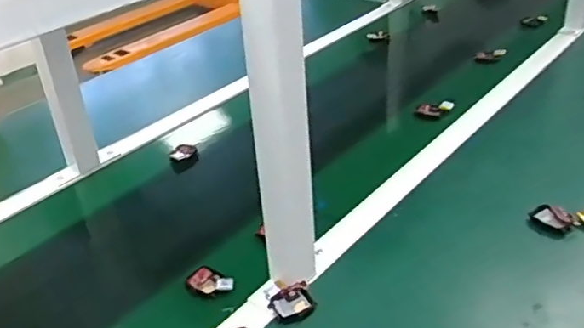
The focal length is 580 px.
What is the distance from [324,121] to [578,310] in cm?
148.0

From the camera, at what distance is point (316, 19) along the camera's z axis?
67.96 inches

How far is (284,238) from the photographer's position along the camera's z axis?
61.7 centimetres

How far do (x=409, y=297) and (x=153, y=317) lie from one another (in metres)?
0.272

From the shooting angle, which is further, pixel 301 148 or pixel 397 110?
pixel 397 110

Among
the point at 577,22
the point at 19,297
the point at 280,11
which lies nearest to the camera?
the point at 280,11

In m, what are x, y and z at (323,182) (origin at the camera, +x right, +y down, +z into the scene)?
(0.123, 0.072, 2.306)

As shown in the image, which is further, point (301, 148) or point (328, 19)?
point (328, 19)

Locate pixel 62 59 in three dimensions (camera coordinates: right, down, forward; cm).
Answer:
(-32.5, -14.8, 80.0)

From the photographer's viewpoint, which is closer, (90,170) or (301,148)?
(301,148)

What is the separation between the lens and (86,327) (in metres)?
0.741

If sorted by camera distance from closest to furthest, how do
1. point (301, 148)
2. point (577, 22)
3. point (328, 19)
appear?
point (301, 148), point (577, 22), point (328, 19)

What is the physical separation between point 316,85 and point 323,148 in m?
0.308

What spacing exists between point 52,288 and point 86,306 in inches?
1.98

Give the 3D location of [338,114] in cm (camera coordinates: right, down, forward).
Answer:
(16.0, -17.3, 200.8)

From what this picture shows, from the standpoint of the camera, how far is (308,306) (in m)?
0.624

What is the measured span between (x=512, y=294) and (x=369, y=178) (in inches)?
60.49

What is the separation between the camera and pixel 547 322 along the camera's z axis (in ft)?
1.987

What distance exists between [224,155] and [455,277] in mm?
417

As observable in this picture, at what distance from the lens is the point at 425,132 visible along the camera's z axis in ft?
5.059

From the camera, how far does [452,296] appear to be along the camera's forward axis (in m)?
0.630

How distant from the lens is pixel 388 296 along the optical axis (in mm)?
623

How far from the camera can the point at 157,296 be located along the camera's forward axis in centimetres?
65.0
